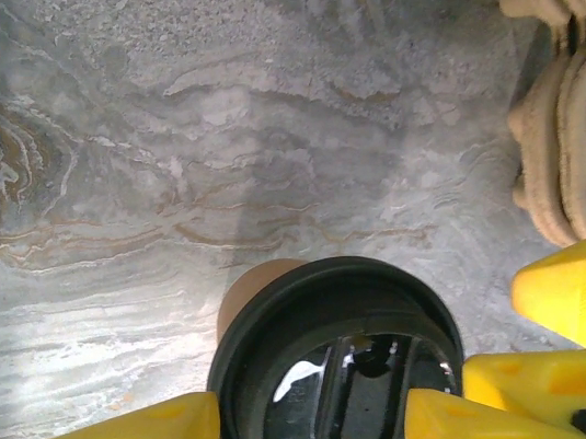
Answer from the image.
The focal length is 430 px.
jaw tips to the black lid at 319,360 forward along the gripper's pointing direction - 26 millimeters
